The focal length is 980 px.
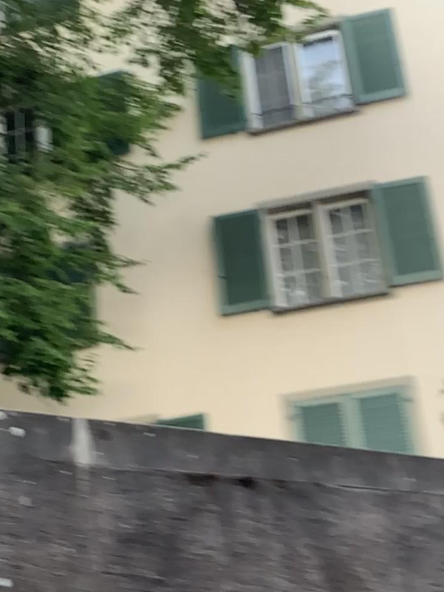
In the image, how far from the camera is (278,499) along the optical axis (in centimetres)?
310

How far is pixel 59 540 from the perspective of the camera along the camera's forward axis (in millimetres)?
2569

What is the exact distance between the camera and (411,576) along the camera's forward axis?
10.8 feet

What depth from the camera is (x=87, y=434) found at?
109 inches

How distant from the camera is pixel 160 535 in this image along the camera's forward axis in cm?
277

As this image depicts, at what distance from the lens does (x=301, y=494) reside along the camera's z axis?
10.4ft
